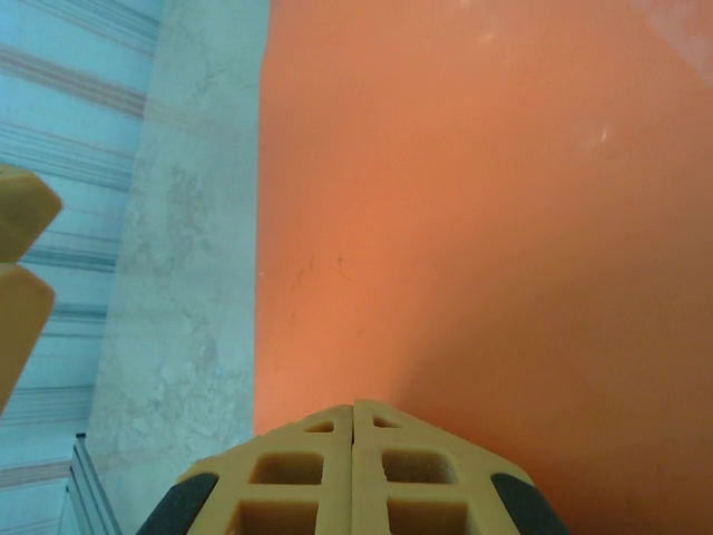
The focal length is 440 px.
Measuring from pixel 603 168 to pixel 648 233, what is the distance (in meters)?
0.014

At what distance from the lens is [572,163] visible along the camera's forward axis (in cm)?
8.1

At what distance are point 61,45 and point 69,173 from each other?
0.512 ft

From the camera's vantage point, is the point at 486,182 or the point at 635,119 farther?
the point at 486,182

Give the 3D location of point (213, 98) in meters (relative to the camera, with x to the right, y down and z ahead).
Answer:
(-0.129, -0.152, 0.400)

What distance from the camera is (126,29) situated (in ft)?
1.893

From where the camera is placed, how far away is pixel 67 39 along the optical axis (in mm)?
543

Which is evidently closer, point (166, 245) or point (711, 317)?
point (711, 317)

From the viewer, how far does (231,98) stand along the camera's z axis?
0.370 m

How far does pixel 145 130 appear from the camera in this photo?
1.815 feet

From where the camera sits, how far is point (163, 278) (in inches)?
17.26

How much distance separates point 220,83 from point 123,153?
11.08 inches

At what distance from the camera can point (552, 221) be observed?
0.082 metres

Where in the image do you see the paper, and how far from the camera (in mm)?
(479,201), 95 mm

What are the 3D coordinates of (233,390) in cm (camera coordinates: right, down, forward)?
(-8.4, 8.8, 30.5)

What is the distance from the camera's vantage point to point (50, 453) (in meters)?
0.606

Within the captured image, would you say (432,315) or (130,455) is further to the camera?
(130,455)

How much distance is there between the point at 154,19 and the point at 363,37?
60.0 centimetres
